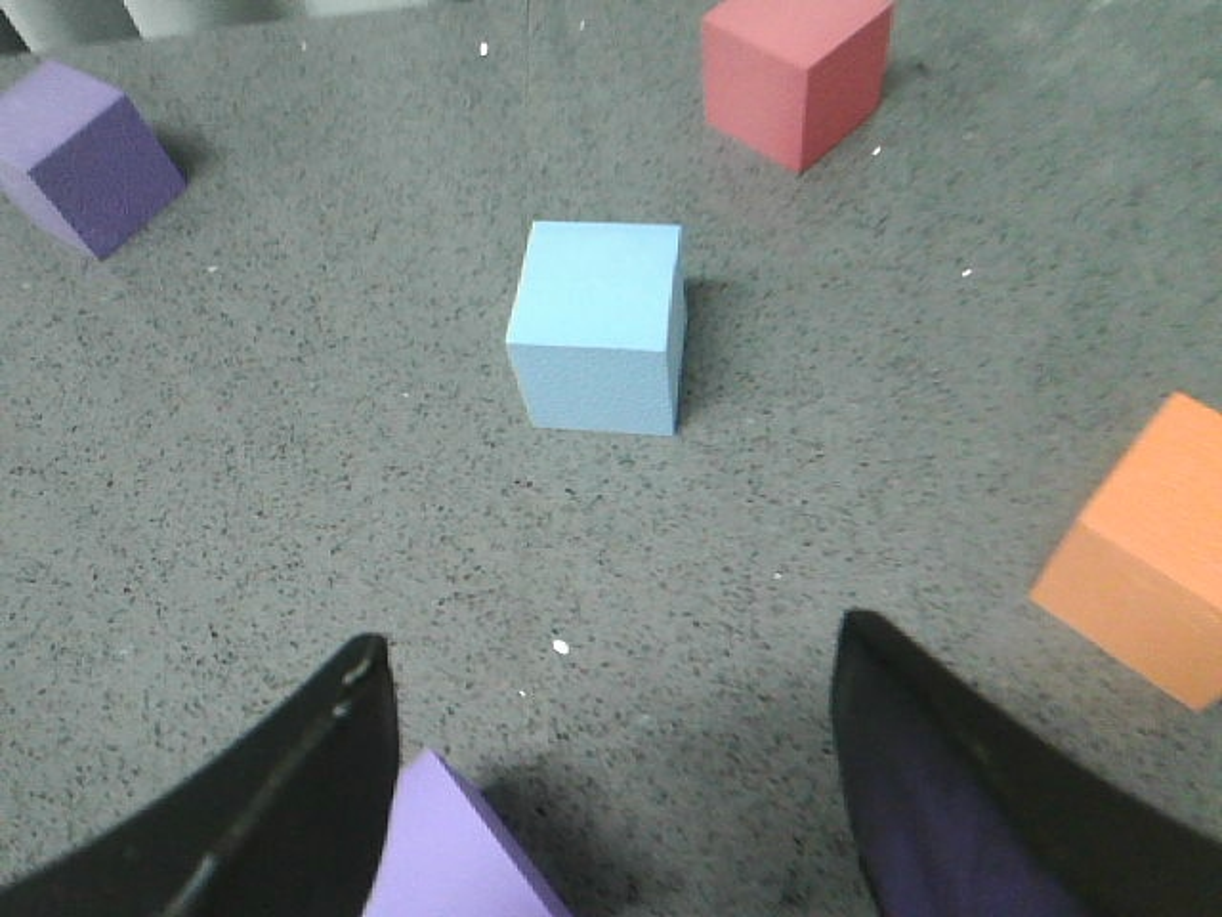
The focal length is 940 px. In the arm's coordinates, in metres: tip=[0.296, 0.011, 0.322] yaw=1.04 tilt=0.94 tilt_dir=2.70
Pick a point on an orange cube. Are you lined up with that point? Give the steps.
Orange cube: pixel (1131, 577)
Where the gripper would land if it went straight down: (719, 910)
Gap right in the picture ≈ 0.130 m
Gap up in the picture ≈ 0.080 m
Picture right, in the arm's axes = (cos(yaw), sin(yaw)) = (cos(1.04), sin(1.04)) = (0.506, 0.862)
Picture up, in the arm's axes = (-sin(yaw), cos(yaw)) = (-0.862, 0.506)
Move = gap right × picture right + gap up × picture up = 0.130 × (0.506, 0.862) + 0.080 × (-0.862, 0.506) = (-0.003, 0.153) m
Goal = tip + move = (0.296, 0.011) + (-0.003, 0.153) = (0.293, 0.164) m
Length of the move = √((-0.003)² + 0.153²) = 0.153 m
Lined up (within 0.02 m)? 0.153 ≥ 0.02, so no
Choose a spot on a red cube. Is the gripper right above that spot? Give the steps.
Red cube: pixel (795, 67)
Where the gripper would land if it went straight down: (719, 910)
Gap right in the picture ≈ 0.060 m
Gap up in the picture ≈ 0.317 m
Picture right, in the arm's axes = (cos(yaw), sin(yaw)) = (cos(1.04), sin(1.04)) = (0.506, 0.862)
Picture up, in the arm's axes = (-sin(yaw), cos(yaw)) = (-0.862, 0.506)
Move = gap right × picture right + gap up × picture up = 0.060 × (0.506, 0.862) + 0.317 × (-0.862, 0.506) = (-0.243, 0.212) m
Goal = tip + move = (0.296, 0.011) + (-0.243, 0.212) = (0.053, 0.223) m
Length of the move = √((-0.243)² + 0.212²) = 0.322 m
Lined up (within 0.02 m)? 0.322 ≥ 0.02, so no
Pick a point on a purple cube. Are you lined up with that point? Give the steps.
Purple cube: pixel (86, 170)
Where the gripper would land if it went straight down: (719, 910)
Gap right in the picture ≈ -0.268 m
Gap up in the picture ≈ 0.312 m
Picture right, in the arm's axes = (cos(yaw), sin(yaw)) = (cos(1.04), sin(1.04)) = (0.506, 0.862)
Picture up, in the arm's axes = (-sin(yaw), cos(yaw)) = (-0.862, 0.506)
Move = gap right × picture right + gap up × picture up = -0.268 × (0.506, 0.862) + 0.312 × (-0.862, 0.506) = (-0.405, -0.073) m
Goal = tip + move = (0.296, 0.011) + (-0.405, -0.073) = (-0.109, -0.062) m
Length of the move = √((-0.405)² + (-0.073)²) = 0.412 m
Lined up (within 0.02 m)? 0.412 ≥ 0.02, so no
